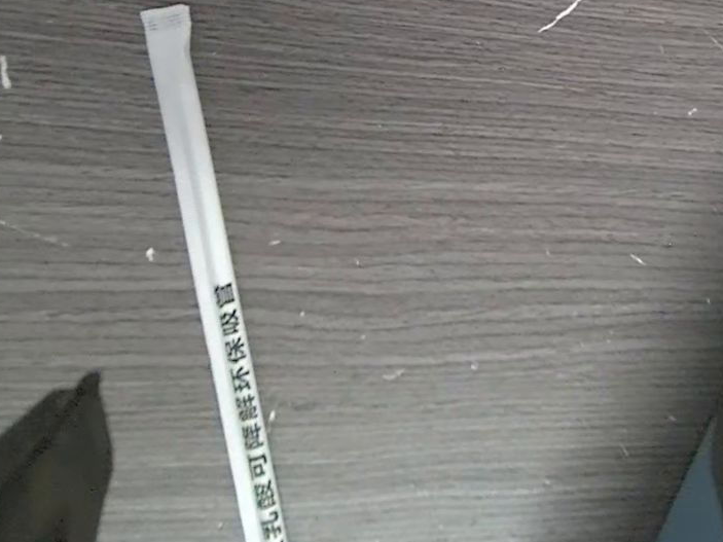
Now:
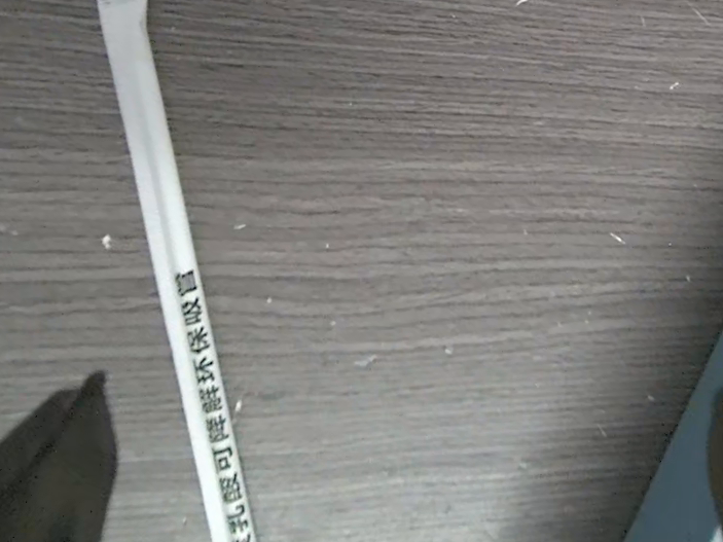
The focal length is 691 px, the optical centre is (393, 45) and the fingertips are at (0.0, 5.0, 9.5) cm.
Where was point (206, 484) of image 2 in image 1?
[241, 490]
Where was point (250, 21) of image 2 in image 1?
[285, 46]
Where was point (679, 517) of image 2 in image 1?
[700, 535]
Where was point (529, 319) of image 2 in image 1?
[552, 337]
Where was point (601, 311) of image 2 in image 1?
[622, 331]
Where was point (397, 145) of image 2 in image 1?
[424, 166]
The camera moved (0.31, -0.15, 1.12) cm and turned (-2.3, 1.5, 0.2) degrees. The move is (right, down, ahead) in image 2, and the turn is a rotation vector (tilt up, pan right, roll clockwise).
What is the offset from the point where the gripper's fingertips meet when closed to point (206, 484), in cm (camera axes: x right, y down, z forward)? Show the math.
Same point in image 1: (241, 490)
Lens distortion: small
Corrected for the turn = (241, 490) rotated by (2.3, -1.5, -0.2) degrees = (227, 455)
Disparity in y = 455 - 484 = -29 px
Pixels from centre = 455 - 45 = 410 px
Depth = (focal length · move down - pixels from centre · move ahead) / disparity = (691 · (-0.15) - 410 · 1.12) / (-29) = (-103.65 - 459.2) / (-29) = -562.85 / (-29) = 19.4 cm
Right of the camera ≈ -5.3 cm
Down from the camera ≈ 11.6 cm
Offset = (right, down, depth) - fingertips = (-5.3, 11.6, 19.4) - (0.0, 5.0, 9.5) = (-5.3, 6.6, 9.9) cm
Between the fingers? no
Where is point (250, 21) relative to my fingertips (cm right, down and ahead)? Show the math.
Same point in image 1: (285, 46)
Lens distortion: small
Corrected for the turn = (285, 46) rotated by (2.3, -1.5, -0.2) degrees = (266, 19)
Disparity in x = 266 - 250 = 16 px
Pixels from centre = 266 - 393 = -127 px
Depth = (focal length · move right - pixels from centre · move ahead) / disparity = (691 · 0.31 - (-127) · 1.12) / 16 = (214.21 - (-142.24)) / 16 = 356.45 / 16 = 22.3 cm
Right of the camera = (x - centre x) · depth / focal length = (250 - 393) · 22.3 / 691 = -4.6 cm
Down from the camera = (y - centre y) · depth / focal length = (21 - 45) · 22.3 / 691 = -0.8 cm
Offset = (right, down, depth) - fingertips = (-4.6, -0.8, 22.3) - (0.0, 5.0, 9.5) = (-4.6, -5.8, 12.8) cm
Between the fingers? no
